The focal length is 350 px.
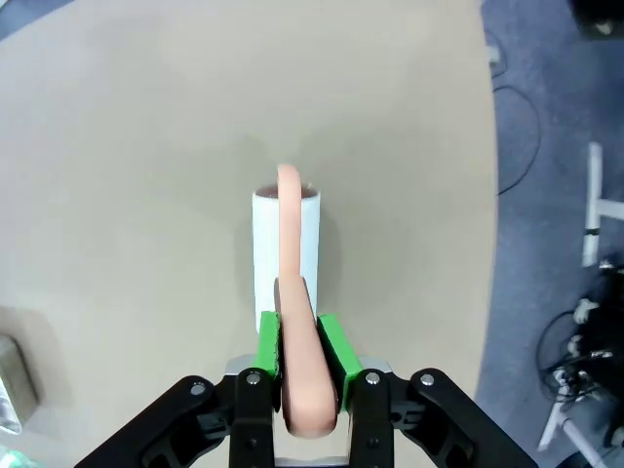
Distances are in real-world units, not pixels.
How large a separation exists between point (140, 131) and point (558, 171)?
134.3cm

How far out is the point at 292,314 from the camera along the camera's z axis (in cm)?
15.0

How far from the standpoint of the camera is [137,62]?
0.26 metres

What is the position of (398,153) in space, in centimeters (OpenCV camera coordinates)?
(6.8, -7.0, 27.2)

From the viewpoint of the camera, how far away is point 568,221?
3.628 ft

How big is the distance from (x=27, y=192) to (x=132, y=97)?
0.533ft

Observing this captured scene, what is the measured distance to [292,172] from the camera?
18.1 centimetres

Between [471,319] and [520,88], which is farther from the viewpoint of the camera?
[520,88]

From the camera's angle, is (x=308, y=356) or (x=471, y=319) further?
(x=471, y=319)

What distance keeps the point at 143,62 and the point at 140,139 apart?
0.236ft

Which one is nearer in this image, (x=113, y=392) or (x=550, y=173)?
(x=113, y=392)

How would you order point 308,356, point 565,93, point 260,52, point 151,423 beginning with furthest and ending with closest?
point 565,93, point 260,52, point 308,356, point 151,423

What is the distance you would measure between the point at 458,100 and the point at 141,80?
27.5 centimetres

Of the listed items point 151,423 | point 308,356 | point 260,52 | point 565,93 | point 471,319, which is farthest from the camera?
point 565,93

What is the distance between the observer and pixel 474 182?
274 millimetres

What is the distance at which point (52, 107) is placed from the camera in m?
0.27

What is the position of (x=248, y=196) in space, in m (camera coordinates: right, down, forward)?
(-0.053, -0.036, 0.282)

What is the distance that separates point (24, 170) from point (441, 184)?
41.5cm

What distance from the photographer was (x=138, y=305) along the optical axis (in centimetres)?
30.1

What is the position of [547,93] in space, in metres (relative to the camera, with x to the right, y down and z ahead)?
(0.872, -0.547, 1.027)

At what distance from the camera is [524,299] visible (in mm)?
1162

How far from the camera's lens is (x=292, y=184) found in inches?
7.26

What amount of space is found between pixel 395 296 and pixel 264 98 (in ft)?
0.65
